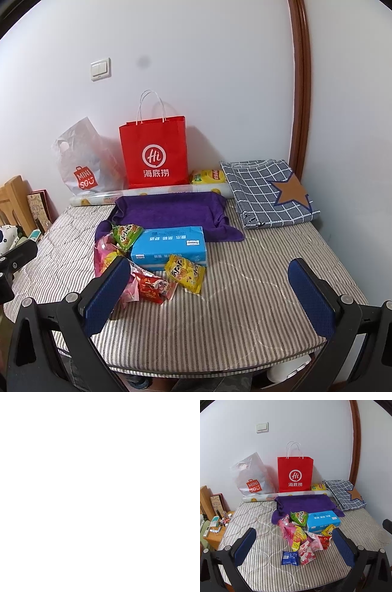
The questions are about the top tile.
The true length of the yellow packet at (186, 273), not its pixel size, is 8.3 centimeters.
